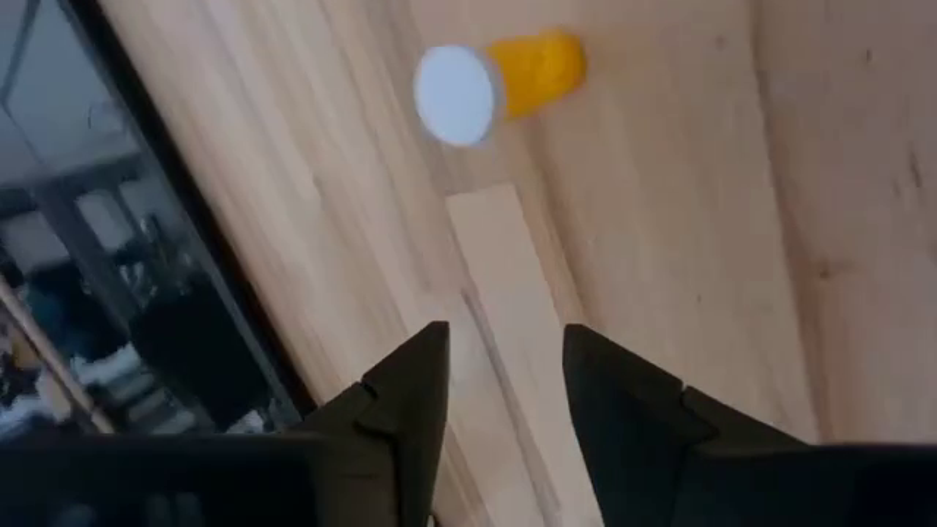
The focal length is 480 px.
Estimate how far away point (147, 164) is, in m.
0.38
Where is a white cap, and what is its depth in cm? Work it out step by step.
Pixel: (457, 85)
Edges: (457, 46), (457, 145)
Apparent size = 145 − 46 = 99 px
Actual size ≈ 2.6 cm
Distance = focal length × actual size ÷ apparent size = 480 × 2.6 ÷ 99 = 12.6 cm
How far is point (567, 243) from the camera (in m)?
0.20
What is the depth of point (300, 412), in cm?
44.1
